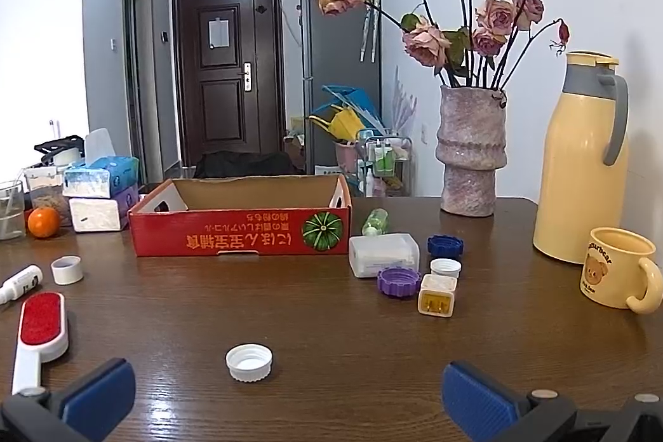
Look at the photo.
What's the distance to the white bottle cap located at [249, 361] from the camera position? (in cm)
40.7cm
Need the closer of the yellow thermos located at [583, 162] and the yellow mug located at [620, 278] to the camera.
the yellow mug
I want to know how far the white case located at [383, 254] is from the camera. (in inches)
22.9in
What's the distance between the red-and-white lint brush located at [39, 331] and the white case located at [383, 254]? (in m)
0.409m
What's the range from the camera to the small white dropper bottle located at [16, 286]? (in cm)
54.9cm
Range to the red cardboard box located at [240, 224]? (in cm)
65.6cm
